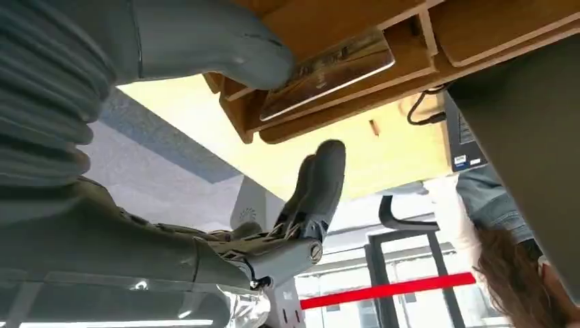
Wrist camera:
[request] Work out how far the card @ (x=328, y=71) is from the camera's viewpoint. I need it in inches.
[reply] 5 inches
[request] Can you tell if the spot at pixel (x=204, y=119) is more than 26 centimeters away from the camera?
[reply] Yep
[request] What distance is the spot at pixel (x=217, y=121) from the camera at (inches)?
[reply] 14 inches
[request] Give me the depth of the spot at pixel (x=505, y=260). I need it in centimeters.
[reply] 71 centimeters
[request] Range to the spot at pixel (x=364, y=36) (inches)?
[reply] 5 inches
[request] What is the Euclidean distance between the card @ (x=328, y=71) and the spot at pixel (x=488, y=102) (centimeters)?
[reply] 22 centimeters
